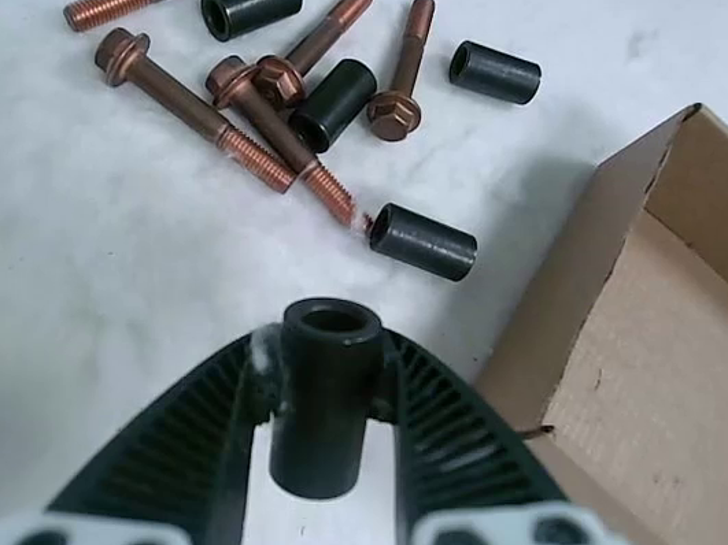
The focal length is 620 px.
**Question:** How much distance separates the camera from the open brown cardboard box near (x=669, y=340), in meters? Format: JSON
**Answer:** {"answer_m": 0.266}

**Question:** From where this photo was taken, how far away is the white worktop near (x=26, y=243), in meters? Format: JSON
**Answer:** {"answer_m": 0.181}

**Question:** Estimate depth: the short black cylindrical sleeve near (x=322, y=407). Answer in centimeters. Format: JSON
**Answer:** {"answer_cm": 11.7}

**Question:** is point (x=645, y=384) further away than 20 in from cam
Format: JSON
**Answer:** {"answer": false}

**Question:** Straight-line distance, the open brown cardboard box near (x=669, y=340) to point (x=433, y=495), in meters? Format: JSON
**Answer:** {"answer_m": 0.214}

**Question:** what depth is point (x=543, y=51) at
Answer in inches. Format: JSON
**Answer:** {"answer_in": 12.1}

